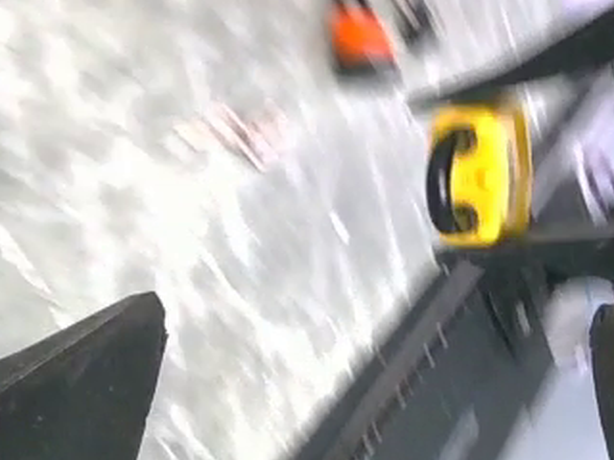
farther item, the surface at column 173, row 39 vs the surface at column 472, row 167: The surface at column 173, row 39.
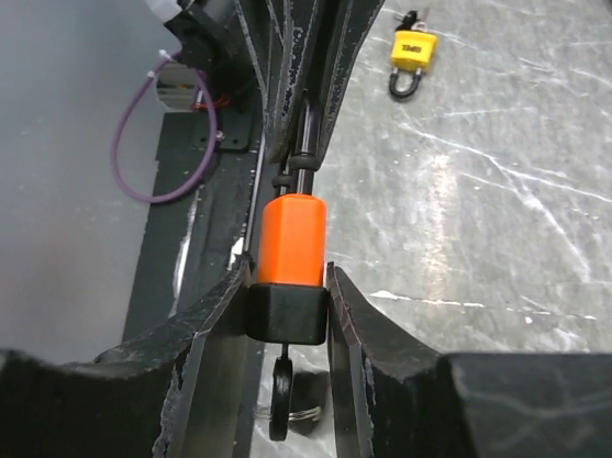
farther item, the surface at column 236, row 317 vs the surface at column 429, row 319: The surface at column 429, row 319.
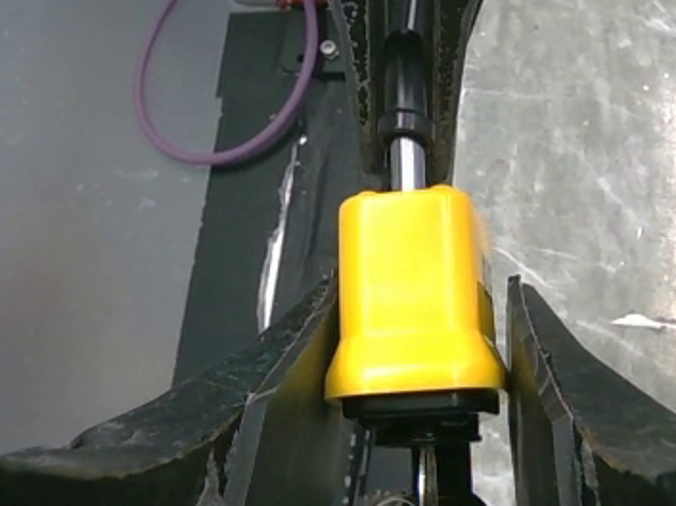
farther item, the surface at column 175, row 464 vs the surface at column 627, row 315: The surface at column 627, row 315.
